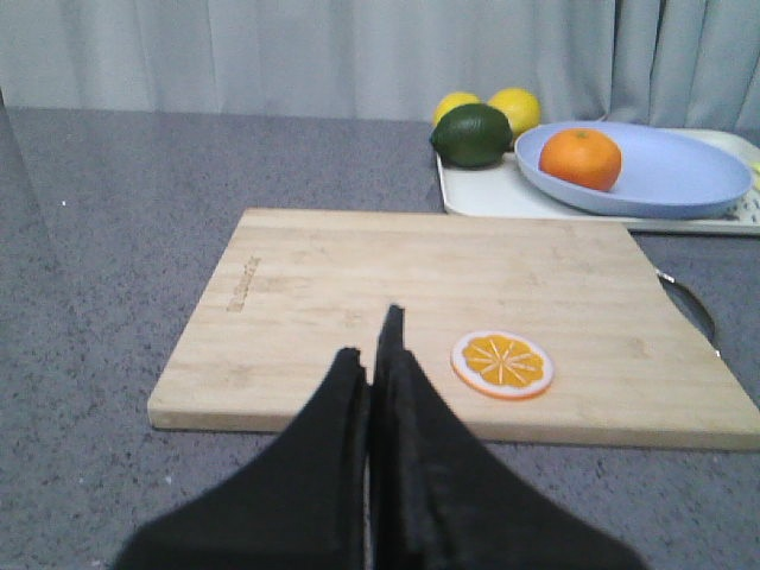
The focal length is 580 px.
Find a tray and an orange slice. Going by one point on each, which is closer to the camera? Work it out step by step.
Tray: at (492, 192), depth: about 59.9 cm
Orange slice: at (500, 362), depth: about 33.9 cm
Compare the depths: 33.9 < 59.9
Closer to the camera: orange slice
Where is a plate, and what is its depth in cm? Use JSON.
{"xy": [677, 177], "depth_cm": 63.4}
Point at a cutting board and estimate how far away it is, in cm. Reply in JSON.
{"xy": [304, 284], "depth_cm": 41.4}
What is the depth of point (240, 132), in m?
0.75
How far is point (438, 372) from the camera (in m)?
0.34
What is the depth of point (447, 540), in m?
0.06
